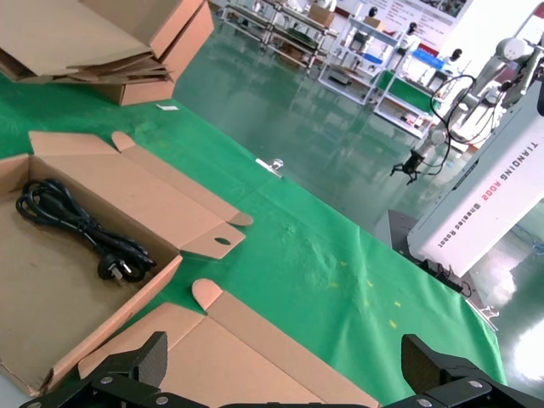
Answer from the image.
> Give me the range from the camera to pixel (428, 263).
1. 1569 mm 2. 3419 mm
1
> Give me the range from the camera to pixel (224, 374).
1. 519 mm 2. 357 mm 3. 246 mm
2
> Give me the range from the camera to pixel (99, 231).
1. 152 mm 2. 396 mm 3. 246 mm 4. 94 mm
2
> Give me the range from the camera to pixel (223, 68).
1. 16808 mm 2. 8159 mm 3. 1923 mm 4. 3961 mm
4
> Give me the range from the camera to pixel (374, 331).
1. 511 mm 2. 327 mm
1
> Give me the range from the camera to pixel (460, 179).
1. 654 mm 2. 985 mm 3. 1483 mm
3
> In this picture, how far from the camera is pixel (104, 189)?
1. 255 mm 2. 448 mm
2
